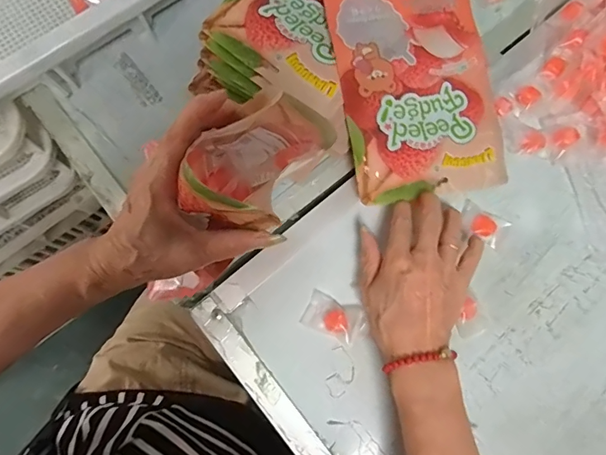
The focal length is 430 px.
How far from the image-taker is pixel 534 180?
1.375 ft

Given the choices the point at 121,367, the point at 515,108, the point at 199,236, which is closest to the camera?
the point at 199,236

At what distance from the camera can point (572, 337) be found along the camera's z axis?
0.387 metres

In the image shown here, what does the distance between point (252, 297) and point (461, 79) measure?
0.981ft

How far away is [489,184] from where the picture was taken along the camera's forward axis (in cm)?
41.8

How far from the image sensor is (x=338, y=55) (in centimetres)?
40.2

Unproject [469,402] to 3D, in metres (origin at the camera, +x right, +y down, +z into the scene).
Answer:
(0.150, 0.157, 0.378)

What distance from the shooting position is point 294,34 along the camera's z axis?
41.1cm

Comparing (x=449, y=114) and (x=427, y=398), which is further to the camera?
(x=449, y=114)

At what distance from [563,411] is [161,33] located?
554 millimetres

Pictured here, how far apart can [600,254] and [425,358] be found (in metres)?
0.225

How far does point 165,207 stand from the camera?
0.278 meters

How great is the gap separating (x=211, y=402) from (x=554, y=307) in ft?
1.236

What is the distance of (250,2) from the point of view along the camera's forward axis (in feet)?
1.392

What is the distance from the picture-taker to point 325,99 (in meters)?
0.399

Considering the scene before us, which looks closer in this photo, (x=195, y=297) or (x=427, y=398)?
(x=427, y=398)

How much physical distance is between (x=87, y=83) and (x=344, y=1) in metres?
0.287

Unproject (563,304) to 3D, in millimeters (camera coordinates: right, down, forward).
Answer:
(247, 73, 394)

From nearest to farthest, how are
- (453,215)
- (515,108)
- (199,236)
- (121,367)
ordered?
(199,236) → (453,215) → (515,108) → (121,367)

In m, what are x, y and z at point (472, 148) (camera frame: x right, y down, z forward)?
(0.167, -0.078, 0.413)

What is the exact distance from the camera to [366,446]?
0.373 meters

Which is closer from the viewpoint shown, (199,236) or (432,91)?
(199,236)

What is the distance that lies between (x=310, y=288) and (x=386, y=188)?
0.386 feet
